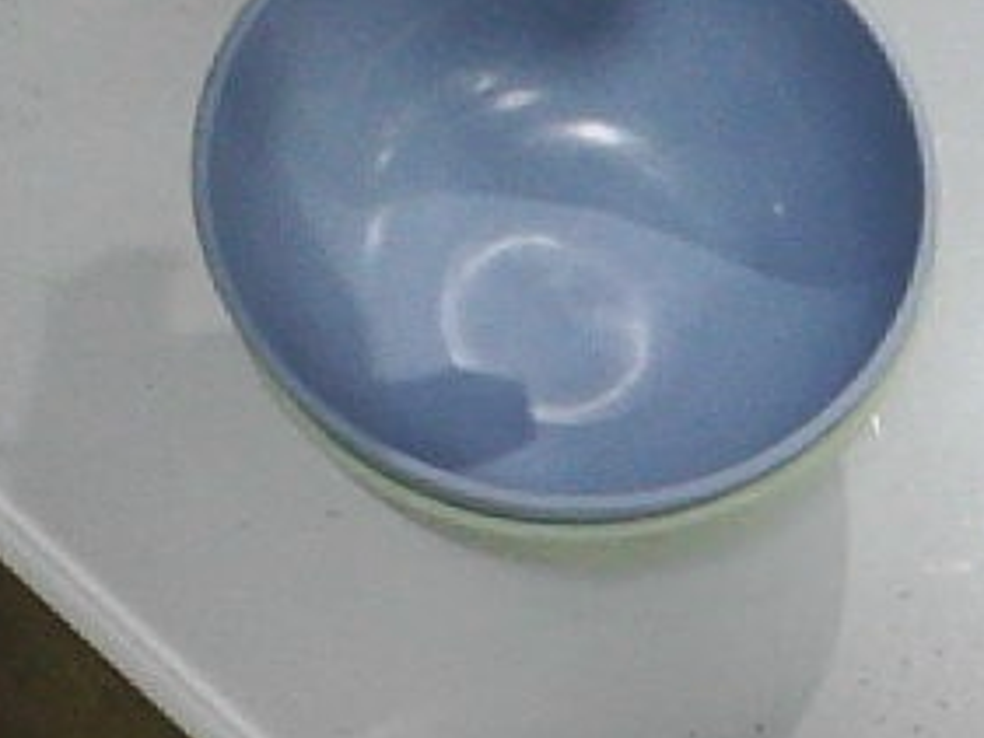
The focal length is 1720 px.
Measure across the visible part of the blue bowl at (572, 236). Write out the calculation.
True size ≈ 13.3 cm
Edges: (197, 202), (926, 202)
Size in pixels = 926 − 197 = 729 px
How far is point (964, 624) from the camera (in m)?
0.361
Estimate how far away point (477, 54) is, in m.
0.359
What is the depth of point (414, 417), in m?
0.349
